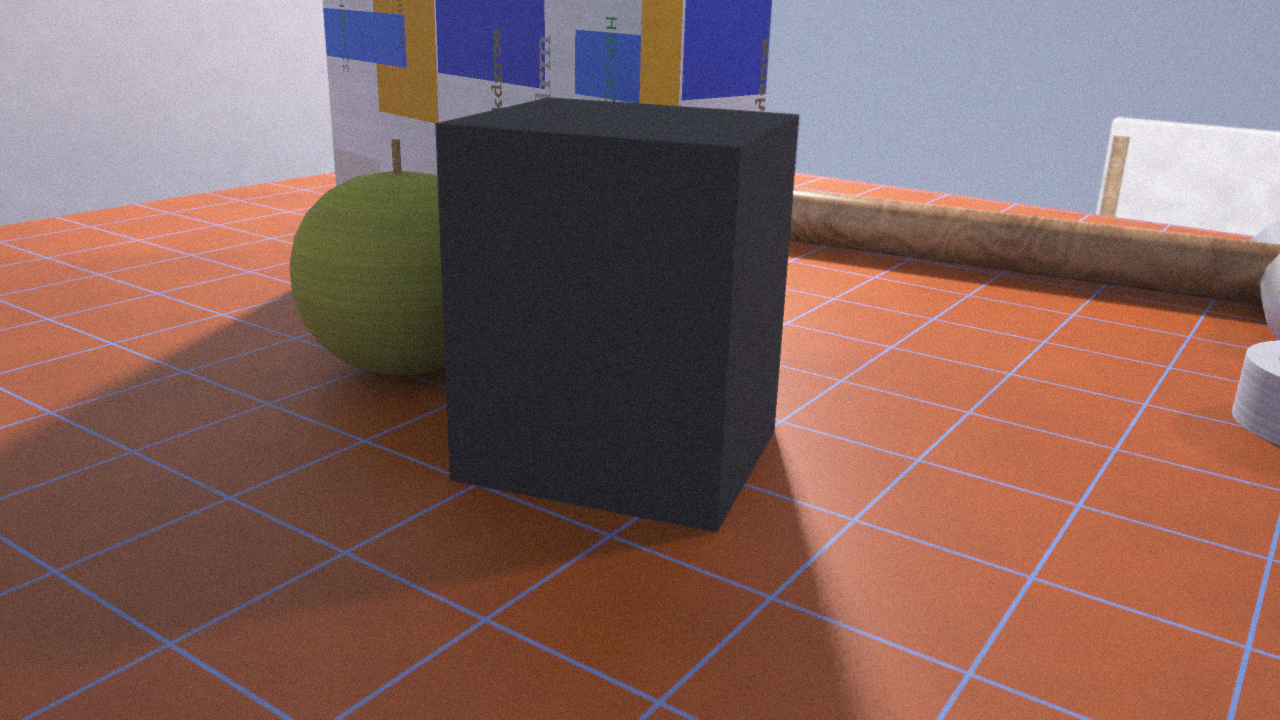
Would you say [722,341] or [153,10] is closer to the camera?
[722,341]

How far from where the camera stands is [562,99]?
278 millimetres

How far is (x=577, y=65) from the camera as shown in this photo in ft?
0.996

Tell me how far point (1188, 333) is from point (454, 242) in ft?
0.946

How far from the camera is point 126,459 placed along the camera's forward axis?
264mm

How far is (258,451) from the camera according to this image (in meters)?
0.270

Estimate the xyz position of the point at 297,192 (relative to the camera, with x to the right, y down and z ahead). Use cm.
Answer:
(-19.2, -9.4, 58.2)

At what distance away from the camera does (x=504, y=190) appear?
0.745 ft

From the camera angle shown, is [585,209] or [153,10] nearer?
[585,209]

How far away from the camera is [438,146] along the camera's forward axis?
22.9 cm

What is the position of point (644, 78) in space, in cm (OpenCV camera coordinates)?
(0.1, -7.8, 28.6)

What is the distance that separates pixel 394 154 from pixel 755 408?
13.4 cm

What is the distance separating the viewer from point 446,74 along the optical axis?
35.5cm

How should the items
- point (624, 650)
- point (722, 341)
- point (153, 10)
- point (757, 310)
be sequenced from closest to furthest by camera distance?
point (624, 650) → point (722, 341) → point (757, 310) → point (153, 10)

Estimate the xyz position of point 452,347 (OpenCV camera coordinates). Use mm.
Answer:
(-44, -3, 245)

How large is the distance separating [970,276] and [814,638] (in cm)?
29.0

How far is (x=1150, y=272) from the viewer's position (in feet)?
1.395

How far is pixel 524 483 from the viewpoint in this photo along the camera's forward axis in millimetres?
250

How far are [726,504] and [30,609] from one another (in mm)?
145

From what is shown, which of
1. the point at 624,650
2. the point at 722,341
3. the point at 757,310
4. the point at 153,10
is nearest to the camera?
the point at 624,650

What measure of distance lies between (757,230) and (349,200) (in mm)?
128

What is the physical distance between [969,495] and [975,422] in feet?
0.159
